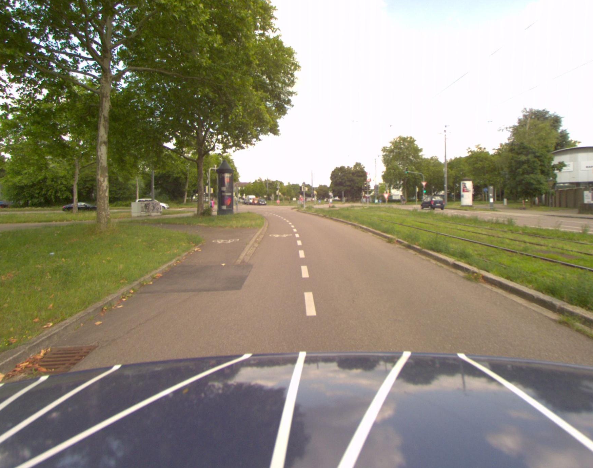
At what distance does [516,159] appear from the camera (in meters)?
34.7

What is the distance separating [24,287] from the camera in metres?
5.39

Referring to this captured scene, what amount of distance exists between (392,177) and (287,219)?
202ft

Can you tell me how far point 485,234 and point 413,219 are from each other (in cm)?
791

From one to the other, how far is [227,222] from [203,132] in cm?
818

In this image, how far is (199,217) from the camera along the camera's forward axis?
2163cm

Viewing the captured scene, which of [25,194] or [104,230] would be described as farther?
[25,194]

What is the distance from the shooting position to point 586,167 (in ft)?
160

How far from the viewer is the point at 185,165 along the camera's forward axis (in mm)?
58456

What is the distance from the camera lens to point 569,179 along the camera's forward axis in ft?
167

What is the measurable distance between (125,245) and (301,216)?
17.3 meters

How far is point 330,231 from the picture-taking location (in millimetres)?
14228

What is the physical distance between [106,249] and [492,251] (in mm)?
11068

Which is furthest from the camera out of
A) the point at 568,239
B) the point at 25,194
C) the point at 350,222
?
the point at 25,194

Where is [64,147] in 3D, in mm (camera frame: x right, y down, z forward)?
(-11339, -4273, 14978)

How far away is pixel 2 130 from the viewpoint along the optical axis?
26112 millimetres

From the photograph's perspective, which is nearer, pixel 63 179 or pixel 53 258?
pixel 53 258

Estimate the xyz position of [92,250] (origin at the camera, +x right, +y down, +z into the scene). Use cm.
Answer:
(-562, 42, 874)

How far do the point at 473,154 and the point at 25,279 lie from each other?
238ft

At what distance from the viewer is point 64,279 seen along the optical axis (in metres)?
5.94

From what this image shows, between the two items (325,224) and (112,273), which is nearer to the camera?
(112,273)

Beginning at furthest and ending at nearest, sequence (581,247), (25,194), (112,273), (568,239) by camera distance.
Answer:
1. (25,194)
2. (568,239)
3. (581,247)
4. (112,273)

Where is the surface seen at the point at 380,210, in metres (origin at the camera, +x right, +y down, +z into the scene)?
(9.08, -2.62, 32.94)
